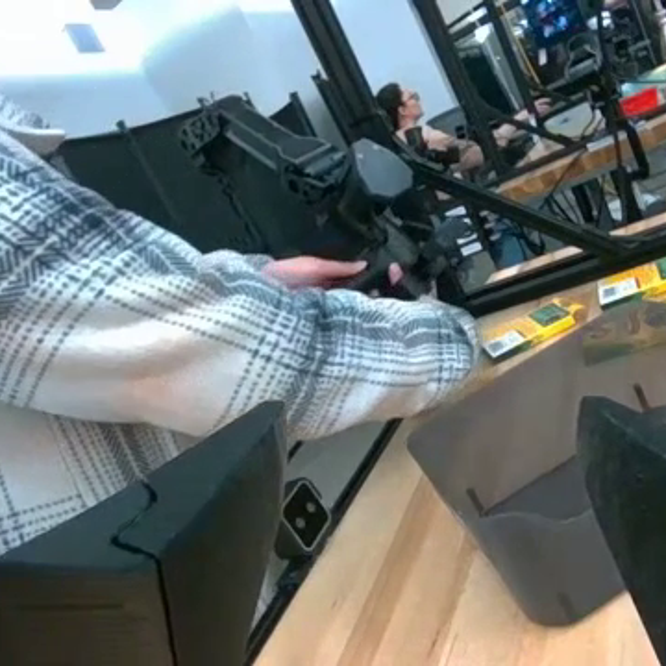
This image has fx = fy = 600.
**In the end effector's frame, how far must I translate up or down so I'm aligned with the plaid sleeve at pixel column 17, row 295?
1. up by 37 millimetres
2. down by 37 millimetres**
2

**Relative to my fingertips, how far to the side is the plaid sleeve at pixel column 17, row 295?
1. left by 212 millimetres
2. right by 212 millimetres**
1

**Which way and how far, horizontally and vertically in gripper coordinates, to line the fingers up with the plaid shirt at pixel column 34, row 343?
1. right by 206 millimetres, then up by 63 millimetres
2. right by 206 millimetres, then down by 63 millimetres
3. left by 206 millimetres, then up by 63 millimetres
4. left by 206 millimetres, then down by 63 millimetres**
4

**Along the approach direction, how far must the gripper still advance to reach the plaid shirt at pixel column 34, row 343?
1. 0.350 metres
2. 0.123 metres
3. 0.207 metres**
3

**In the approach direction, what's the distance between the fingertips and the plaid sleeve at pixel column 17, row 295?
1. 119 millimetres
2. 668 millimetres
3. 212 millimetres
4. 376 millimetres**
3

